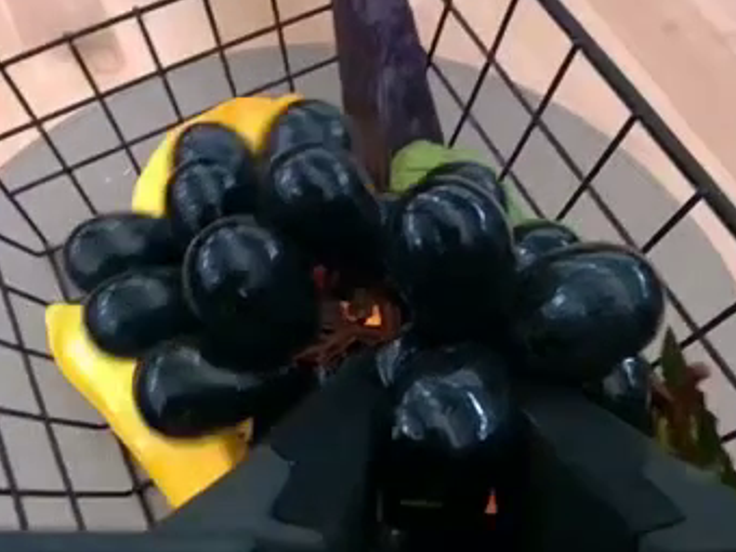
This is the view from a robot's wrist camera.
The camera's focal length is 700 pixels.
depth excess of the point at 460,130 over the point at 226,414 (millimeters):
216
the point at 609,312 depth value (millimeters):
91
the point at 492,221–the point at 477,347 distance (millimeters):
17
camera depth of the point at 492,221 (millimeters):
93
